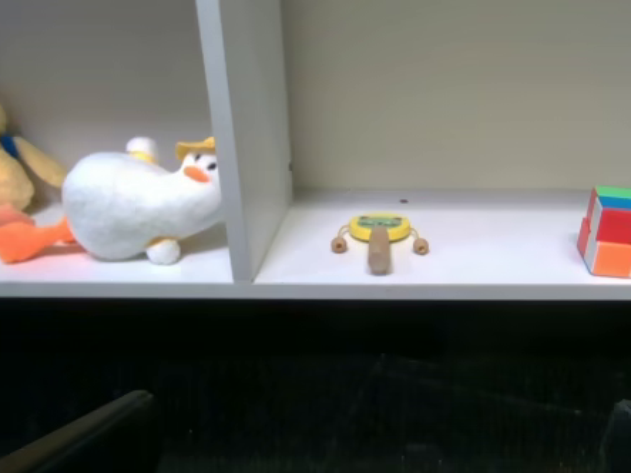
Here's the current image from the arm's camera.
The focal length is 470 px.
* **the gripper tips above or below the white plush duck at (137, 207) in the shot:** below
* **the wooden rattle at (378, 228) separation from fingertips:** 27.8cm
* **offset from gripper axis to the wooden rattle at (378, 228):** 1.0cm left / 8.0cm down
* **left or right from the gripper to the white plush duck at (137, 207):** left
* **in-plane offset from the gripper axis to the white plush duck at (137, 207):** 16.8cm left / 4.1cm down
